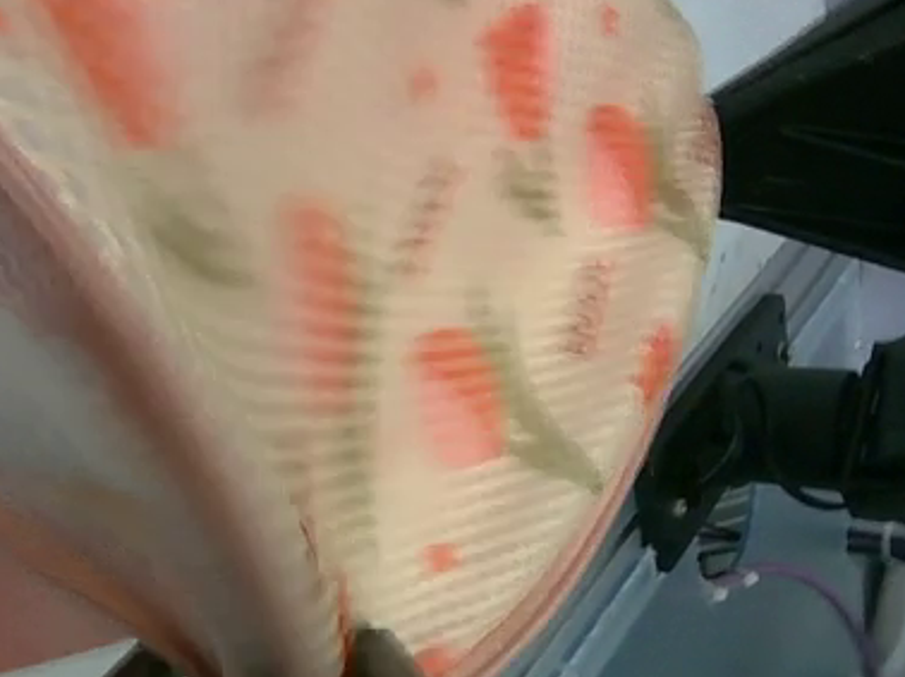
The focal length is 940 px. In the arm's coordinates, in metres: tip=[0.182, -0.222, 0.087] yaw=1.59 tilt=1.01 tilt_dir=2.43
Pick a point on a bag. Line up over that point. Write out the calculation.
Bag: at (460, 252)
Where the gripper would land: (23, 546)
Offset right in the picture ≈ 0.038 m
Offset up in the picture ≈ 0.060 m
Picture right, in the arm's axes = (cos(yaw), sin(yaw)) = (cos(1.59), sin(1.59)) = (-0.019, 1.000)
Picture up, in the arm's axes = (-sin(yaw), cos(yaw)) = (-1.000, -0.019)
Move = offset right × picture right + offset up × picture up = 0.038 × (-0.019, 1.000) + 0.060 × (-1.000, -0.019) = (-0.061, 0.037) m
Target = tip + move = (0.182, -0.222) + (-0.061, 0.037) = (0.121, -0.185) m
Distance to move = √((-0.061)² + 0.037²) = 0.071 m
Lined up before moving (within 0.02 m)? 0.071 ≥ 0.02, so no
